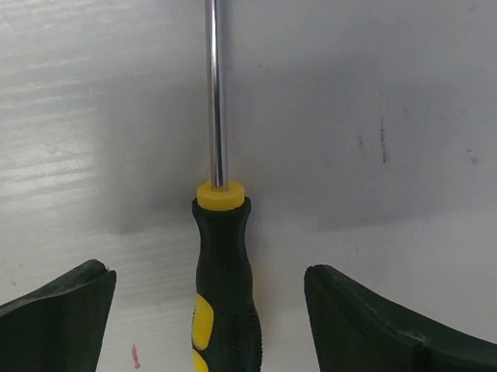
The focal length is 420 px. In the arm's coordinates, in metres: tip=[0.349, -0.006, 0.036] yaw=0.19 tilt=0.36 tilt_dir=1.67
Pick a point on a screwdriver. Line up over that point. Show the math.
Screwdriver: pixel (228, 354)
Where the gripper would land: (207, 258)
Error right in the picture ≈ 0.008 m
Error up in the picture ≈ -0.039 m
Picture right, in the arm's axes = (cos(yaw), sin(yaw)) = (cos(0.19), sin(0.19)) = (0.982, 0.189)
Picture up, in the arm's axes = (-sin(yaw), cos(yaw)) = (-0.189, 0.982)
Move = error right * picture right + error up * picture up = 0.008 * (0.982, 0.189) + (-0.039) * (-0.189, 0.982) = (0.015, -0.037) m
Goal = tip + move = (0.349, -0.006) + (0.015, -0.037) = (0.364, -0.043) m
Length of the move = sqrt(0.015^2 + (-0.037)^2) = 0.040 m
Already lined up (within 0.02 m)? 0.040 >= 0.02, so no
